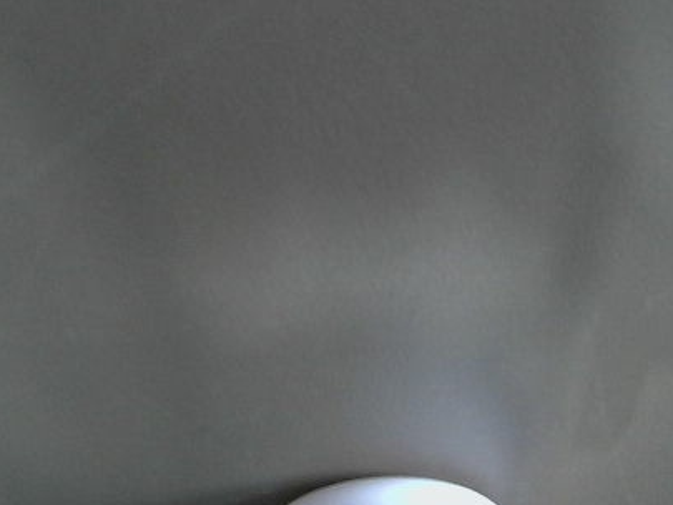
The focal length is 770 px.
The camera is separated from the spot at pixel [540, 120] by 9.7 cm.
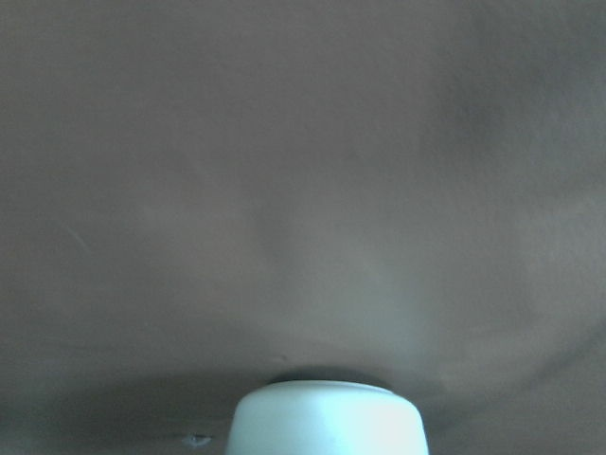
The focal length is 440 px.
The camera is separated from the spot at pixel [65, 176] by 7.6 cm.
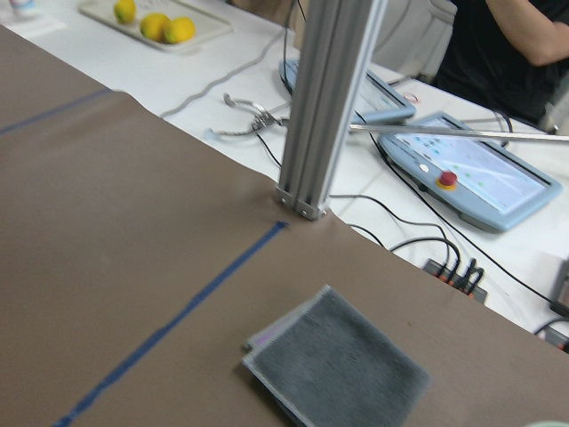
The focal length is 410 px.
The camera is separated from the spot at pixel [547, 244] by 67.8 cm.
